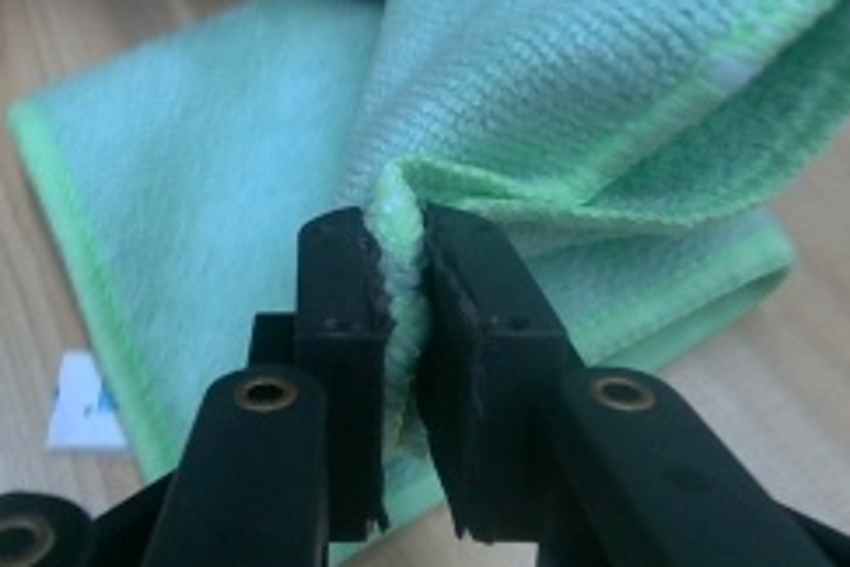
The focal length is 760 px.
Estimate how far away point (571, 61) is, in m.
0.09
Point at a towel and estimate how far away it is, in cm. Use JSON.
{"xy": [624, 43], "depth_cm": 8.9}
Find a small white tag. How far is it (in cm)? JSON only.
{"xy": [85, 428], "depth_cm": 15.8}
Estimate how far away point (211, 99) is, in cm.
18.4
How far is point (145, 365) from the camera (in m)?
0.16
